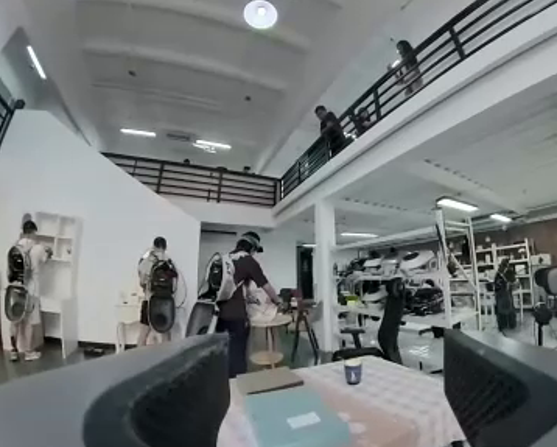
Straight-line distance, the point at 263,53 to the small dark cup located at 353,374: 6424 mm.
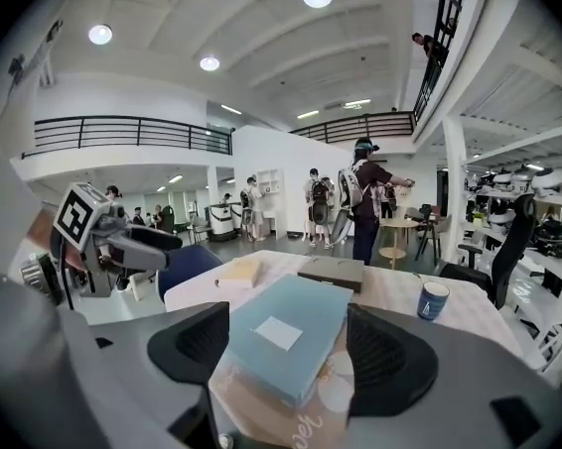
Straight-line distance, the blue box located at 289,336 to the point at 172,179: 6764 mm.
